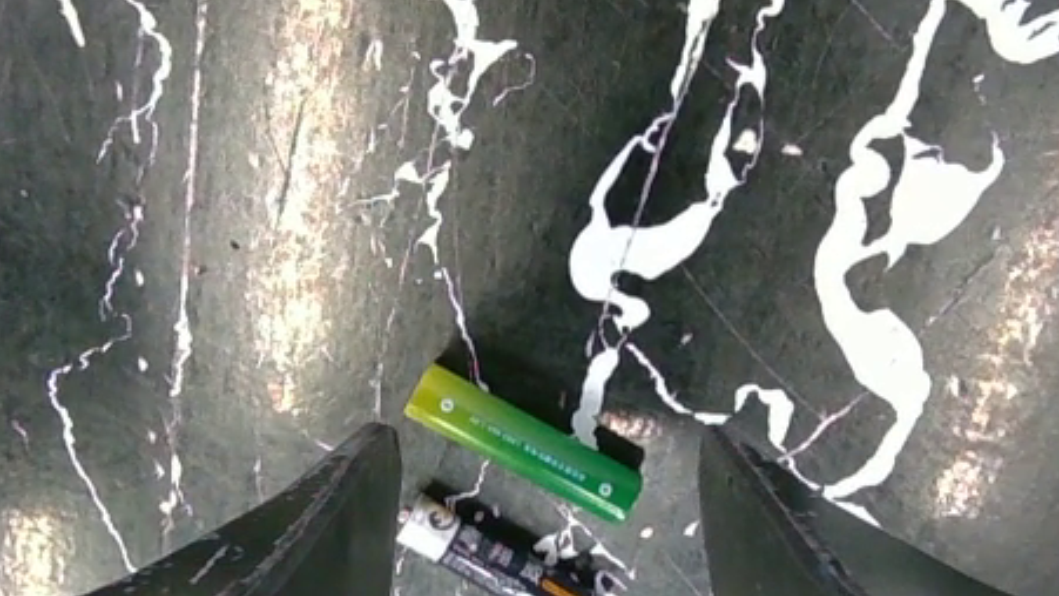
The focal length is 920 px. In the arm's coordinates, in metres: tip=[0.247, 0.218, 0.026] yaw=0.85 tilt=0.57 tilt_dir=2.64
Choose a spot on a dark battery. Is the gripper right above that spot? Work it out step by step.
Dark battery: pixel (473, 545)
Where the gripper would land: (562, 426)
Gap right in the picture ≈ -0.016 m
Gap up in the picture ≈ -0.024 m
Picture right, in the arm's axes = (cos(yaw), sin(yaw)) = (cos(0.85), sin(0.85)) = (0.660, 0.751)
Picture up, in the arm's axes = (-sin(yaw), cos(yaw)) = (-0.751, 0.660)
Move = gap right * picture right + gap up * picture up = -0.016 * (0.660, 0.751) + (-0.024) * (-0.751, 0.660) = (0.007, -0.028) m
Goal = tip + move = (0.247, 0.218) + (0.007, -0.028) = (0.254, 0.190) m
Length of the move = sqrt(0.007^2 + (-0.028)^2) = 0.029 m
Lined up (within 0.02 m)? 0.029 >= 0.02, so no
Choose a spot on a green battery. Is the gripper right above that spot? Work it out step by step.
Green battery: pixel (447, 404)
Where the gripper would land: (562, 426)
Gap right in the picture ≈ -0.019 m
Gap up in the picture ≈ 0.005 m
Picture right, in the arm's axes = (cos(yaw), sin(yaw)) = (cos(0.85), sin(0.85)) = (0.660, 0.751)
Picture up, in the arm's axes = (-sin(yaw), cos(yaw)) = (-0.751, 0.660)
Move = gap right * picture right + gap up * picture up = -0.019 * (0.660, 0.751) + 0.005 * (-0.751, 0.660) = (-0.016, -0.011) m
Goal = tip + move = (0.247, 0.218) + (-0.016, -0.011) = (0.231, 0.207) m
Length of the move = sqrt((-0.016)^2 + (-0.011)^2) = 0.019 m
Lined up (within 0.02 m)? 0.019 < 0.02, so yes
